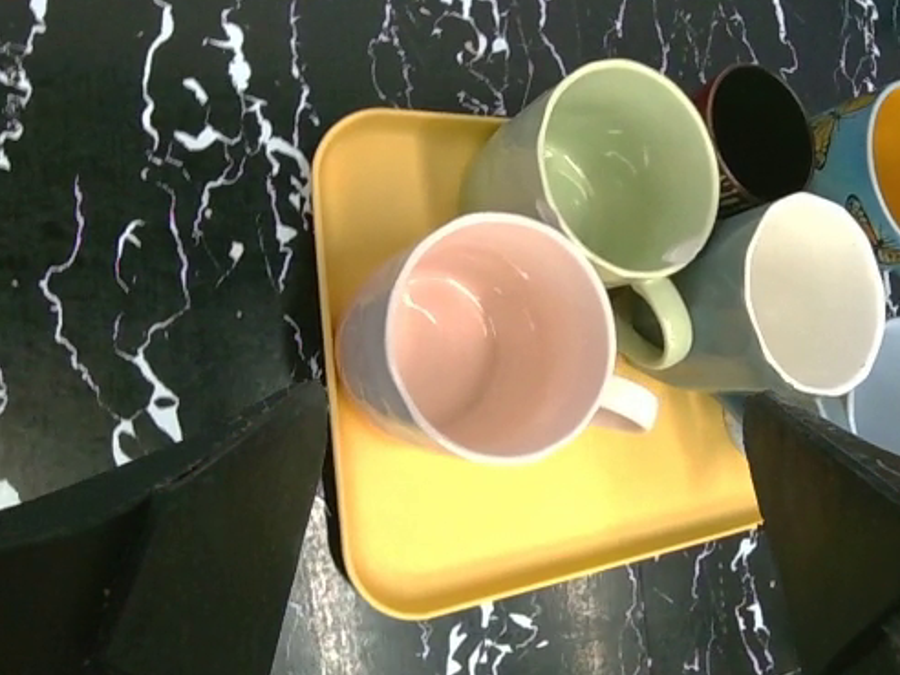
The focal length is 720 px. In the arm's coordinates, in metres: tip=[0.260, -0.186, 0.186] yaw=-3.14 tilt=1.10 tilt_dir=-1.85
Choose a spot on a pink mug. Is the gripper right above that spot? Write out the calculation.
Pink mug: pixel (478, 341)
Spot straight below the gripper: (401, 414)
Offset right in the image ≈ 0.060 m
Offset up in the image ≈ 0.036 m
Image right, in the arm's axes = (cos(yaw), sin(yaw)) = (cos(-3.14), sin(-3.14)) = (-1.000, -0.002)
Image up, in the arm's axes = (-sin(yaw), cos(yaw)) = (0.002, -1.000)
Move = offset right · image right + offset up · image up = 0.060 · (-1.000, -0.002) + 0.036 · (0.002, -1.000) = (-0.060, -0.036) m
Goal = tip + move = (0.260, -0.186) + (-0.060, -0.036) = (0.200, -0.222) m
Distance to move = √((-0.060)² + (-0.036)²) = 0.070 m
Lined up (within 0.02 m)? 0.070 ≥ 0.02, so no
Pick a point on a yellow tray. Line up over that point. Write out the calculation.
Yellow tray: pixel (445, 533)
Spot straight below the gripper: (401, 414)
Offset right in the image ≈ 0.051 m
Offset up in the image ≈ -0.050 m
Image right, in the arm's axes = (cos(yaw), sin(yaw)) = (cos(-3.14), sin(-3.14)) = (-1.000, -0.002)
Image up, in the arm's axes = (-sin(yaw), cos(yaw)) = (0.002, -1.000)
Move = offset right · image right + offset up · image up = 0.051 · (-1.000, -0.002) + (-0.050) · (0.002, -1.000) = (-0.051, 0.050) m
Goal = tip + move = (0.260, -0.186) + (-0.051, 0.050) = (0.209, -0.136) m
Distance to move = √((-0.051)² + 0.050²) = 0.071 m
Already lined up (within 0.02 m)? 0.071 ≥ 0.02, so no
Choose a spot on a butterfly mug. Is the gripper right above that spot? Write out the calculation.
Butterfly mug: pixel (897, 161)
Spot straight below the gripper: (401, 414)
Offset right in the image ≈ 0.260 m
Offset up in the image ≈ 0.138 m
Image right, in the arm's axes = (cos(yaw), sin(yaw)) = (cos(-3.14), sin(-3.14)) = (-1.000, -0.002)
Image up, in the arm's axes = (-sin(yaw), cos(yaw)) = (0.002, -1.000)
Move = offset right · image right + offset up · image up = 0.260 · (-1.000, -0.002) + 0.138 · (0.002, -1.000) = (-0.260, -0.139) m
Goal = tip + move = (0.260, -0.186) + (-0.260, -0.139) = (0.000, -0.325) m
Distance to move = √((-0.260)² + (-0.139)²) = 0.295 m
Lined up (within 0.02 m)? 0.295 ≥ 0.02, so no
